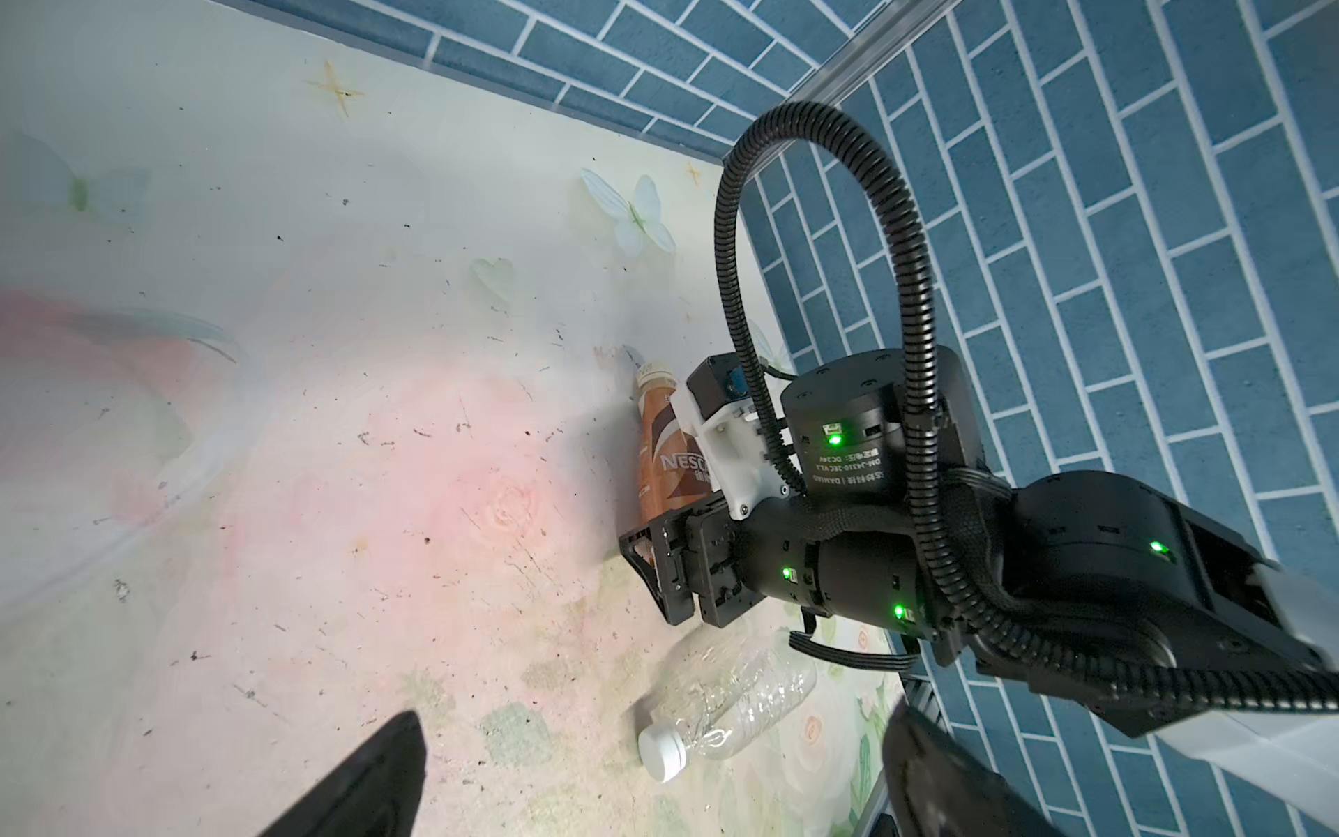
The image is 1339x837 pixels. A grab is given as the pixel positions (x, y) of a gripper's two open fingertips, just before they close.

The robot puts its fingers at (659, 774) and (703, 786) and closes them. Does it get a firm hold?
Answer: No

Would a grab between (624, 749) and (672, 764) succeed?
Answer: Yes

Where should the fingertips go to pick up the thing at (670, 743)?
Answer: [[623, 781], [677, 718]]

